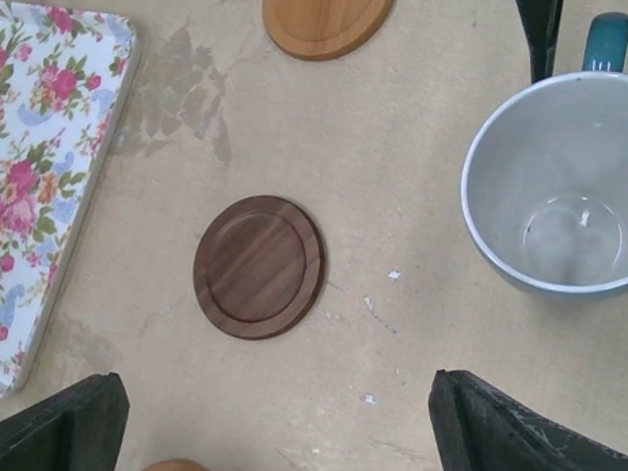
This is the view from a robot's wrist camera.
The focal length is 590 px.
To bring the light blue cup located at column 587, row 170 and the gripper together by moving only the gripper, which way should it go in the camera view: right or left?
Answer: right
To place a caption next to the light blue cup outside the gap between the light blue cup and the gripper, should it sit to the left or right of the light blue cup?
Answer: right
